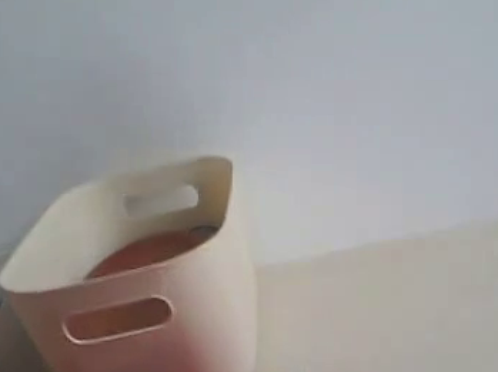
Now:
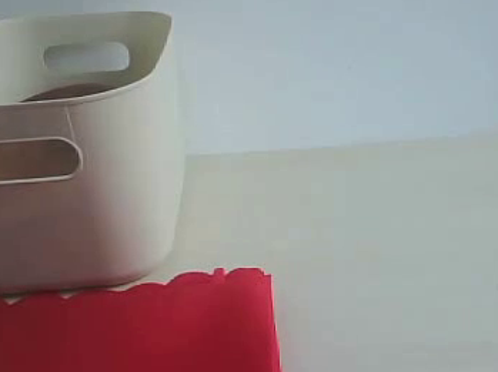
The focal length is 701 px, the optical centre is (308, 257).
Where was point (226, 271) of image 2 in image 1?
out of view
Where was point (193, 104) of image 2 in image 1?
[257, 225]
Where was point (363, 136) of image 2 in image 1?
[414, 230]
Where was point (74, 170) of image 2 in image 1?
[167, 319]
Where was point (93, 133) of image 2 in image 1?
[179, 287]
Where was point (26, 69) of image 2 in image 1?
[111, 219]
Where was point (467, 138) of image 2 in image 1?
out of view
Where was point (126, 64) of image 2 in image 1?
[196, 201]
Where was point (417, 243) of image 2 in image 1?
[477, 334]
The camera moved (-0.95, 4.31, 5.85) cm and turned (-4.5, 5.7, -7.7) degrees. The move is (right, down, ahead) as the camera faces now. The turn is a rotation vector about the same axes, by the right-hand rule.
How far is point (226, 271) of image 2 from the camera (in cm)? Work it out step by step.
Same point in image 1: out of view, so can't triangulate
Depth by eye ≈ 52.0 cm
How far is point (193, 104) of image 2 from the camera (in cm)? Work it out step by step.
Same point in image 1: (257, 225)
Lens distortion: small
Without the rotation = (257, 225) rotated by (4.5, -5.7, 7.7) degrees = (194, 157)
Parallax in y = 157 - 104 = 53 px
Pixels from centre = 157 - 257 = -100 px
Depth = (focal length * move down - pixels from centre * move ahead) / parallax = (701 * 4.31 - (-100) * 5.85) / 53 = (3021.31 - (-585)) / 53 = 3606.31 / 53 = 68.0 cm
